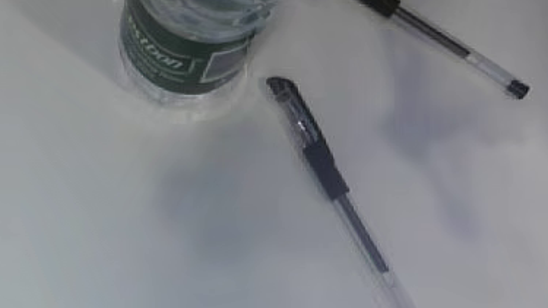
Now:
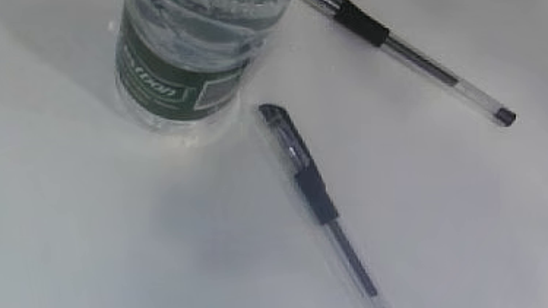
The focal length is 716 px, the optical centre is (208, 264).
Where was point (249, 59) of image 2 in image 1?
[256, 29]
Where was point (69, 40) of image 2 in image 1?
[73, 12]
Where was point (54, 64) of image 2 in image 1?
[58, 38]
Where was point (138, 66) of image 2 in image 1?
[143, 37]
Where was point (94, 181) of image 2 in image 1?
[99, 157]
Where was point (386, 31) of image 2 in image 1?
[396, 1]
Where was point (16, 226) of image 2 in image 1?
[22, 204]
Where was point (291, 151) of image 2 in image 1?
[299, 125]
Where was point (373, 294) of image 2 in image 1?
[384, 270]
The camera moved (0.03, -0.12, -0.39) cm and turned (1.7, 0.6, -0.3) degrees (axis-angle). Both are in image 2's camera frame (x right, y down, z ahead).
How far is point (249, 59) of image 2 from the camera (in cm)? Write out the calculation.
Match in image 1: (256, 29)
Lens distortion: small
Without the rotation = (256, 29) rotated by (-1.7, -0.6, 0.3) degrees = (249, 53)
Shift in y = 53 − 59 = -6 px, too small to triangulate
Depth by eye ≈ 28.1 cm
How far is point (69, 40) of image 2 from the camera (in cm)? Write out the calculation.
Match in image 1: (73, 12)
Lens distortion: small
Without the rotation = (73, 12) rotated by (-1.7, -0.6, 0.3) degrees = (68, 34)
Shift in y = 34 − 40 = -6 px, too small to triangulate
Depth by eye ≈ 35.2 cm
